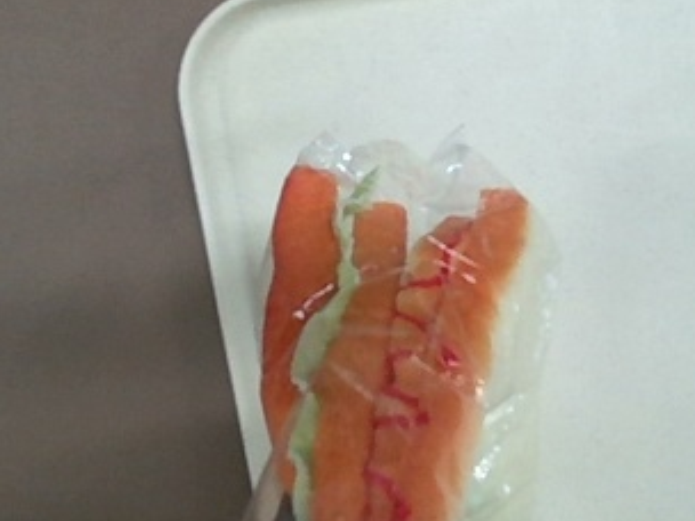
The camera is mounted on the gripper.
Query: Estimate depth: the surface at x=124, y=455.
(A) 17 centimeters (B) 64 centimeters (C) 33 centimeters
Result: (C)
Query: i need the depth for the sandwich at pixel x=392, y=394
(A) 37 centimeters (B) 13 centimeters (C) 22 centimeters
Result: (B)
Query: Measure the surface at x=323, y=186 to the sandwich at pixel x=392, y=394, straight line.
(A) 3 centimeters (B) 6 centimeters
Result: (B)
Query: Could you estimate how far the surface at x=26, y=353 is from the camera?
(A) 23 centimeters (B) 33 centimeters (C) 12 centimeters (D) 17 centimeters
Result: (B)
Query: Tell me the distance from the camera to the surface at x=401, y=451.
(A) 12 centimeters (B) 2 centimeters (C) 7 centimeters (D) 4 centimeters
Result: (A)
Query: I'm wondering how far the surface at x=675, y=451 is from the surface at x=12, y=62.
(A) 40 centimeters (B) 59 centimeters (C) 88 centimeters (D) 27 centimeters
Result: (D)
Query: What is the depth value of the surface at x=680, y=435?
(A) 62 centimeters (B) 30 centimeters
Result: (B)
